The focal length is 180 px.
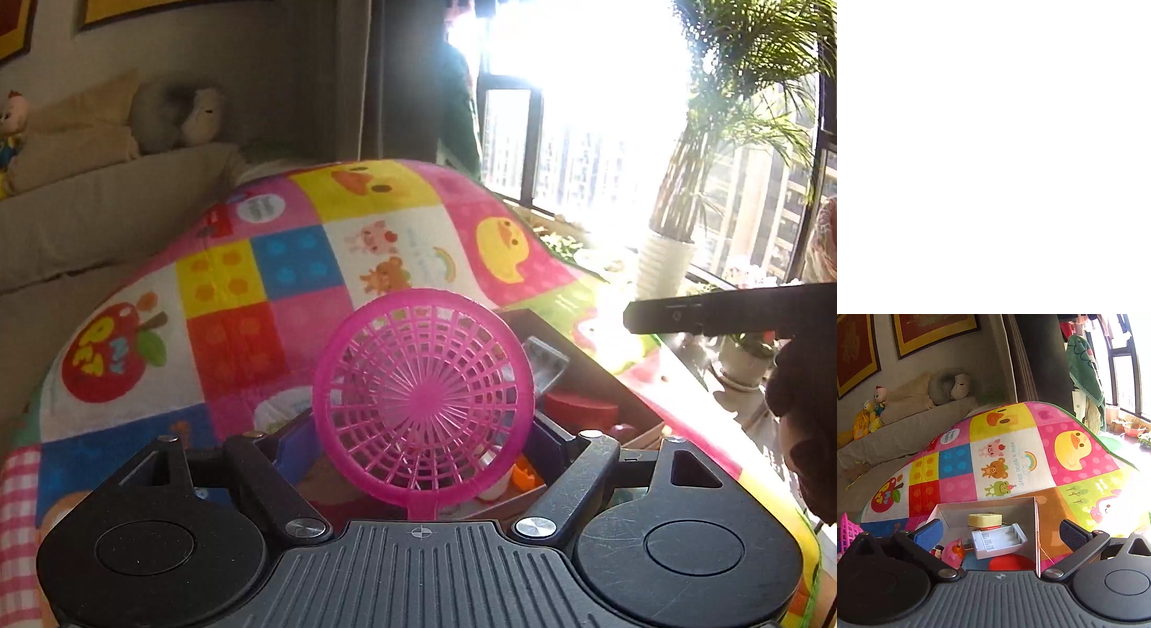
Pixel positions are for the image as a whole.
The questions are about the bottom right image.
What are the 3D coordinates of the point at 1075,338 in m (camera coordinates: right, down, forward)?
(0.620, -1.048, 1.017)

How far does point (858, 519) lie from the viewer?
45.7cm

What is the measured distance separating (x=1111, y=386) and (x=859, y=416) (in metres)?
3.589

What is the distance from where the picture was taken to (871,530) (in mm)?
418

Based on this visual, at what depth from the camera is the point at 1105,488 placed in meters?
0.376

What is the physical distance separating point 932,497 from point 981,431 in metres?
0.242

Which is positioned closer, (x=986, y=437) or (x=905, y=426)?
(x=986, y=437)

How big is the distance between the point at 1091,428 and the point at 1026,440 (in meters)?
1.116

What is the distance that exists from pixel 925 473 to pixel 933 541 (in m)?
0.424

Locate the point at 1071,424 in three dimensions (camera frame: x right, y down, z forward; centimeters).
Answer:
(23.0, -14.1, 49.5)

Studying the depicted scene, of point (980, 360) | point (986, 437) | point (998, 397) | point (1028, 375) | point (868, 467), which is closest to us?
point (986, 437)

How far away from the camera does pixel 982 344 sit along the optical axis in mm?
1089

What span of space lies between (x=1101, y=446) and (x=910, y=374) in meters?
1.436

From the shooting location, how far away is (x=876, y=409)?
1.282 metres

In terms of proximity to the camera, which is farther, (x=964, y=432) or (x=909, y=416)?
(x=909, y=416)

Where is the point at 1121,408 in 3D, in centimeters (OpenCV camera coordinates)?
(204.0, -102.9, 223.9)

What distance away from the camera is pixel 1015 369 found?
69.7 centimetres

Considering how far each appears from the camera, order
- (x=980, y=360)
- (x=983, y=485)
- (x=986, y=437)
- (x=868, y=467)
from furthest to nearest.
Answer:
(x=868, y=467)
(x=980, y=360)
(x=986, y=437)
(x=983, y=485)

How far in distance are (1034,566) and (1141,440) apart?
2088mm

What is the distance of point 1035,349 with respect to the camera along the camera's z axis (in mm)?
795

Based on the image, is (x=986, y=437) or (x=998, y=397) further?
(x=998, y=397)

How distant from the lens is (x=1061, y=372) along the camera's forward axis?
2.955ft

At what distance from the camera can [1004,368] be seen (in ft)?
2.361
